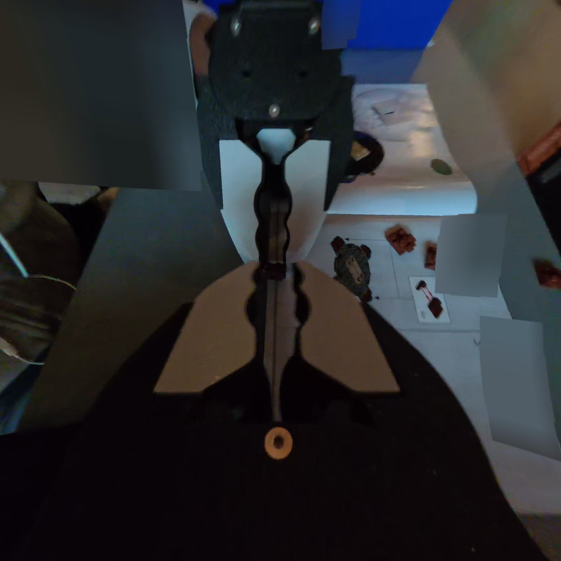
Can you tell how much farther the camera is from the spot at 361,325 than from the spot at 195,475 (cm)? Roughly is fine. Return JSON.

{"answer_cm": 4}

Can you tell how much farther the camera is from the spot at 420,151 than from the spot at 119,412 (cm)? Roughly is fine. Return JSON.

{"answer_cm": 18}

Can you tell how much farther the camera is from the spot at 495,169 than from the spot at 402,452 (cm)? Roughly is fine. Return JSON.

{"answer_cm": 18}

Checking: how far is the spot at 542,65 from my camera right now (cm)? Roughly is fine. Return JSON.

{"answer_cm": 30}

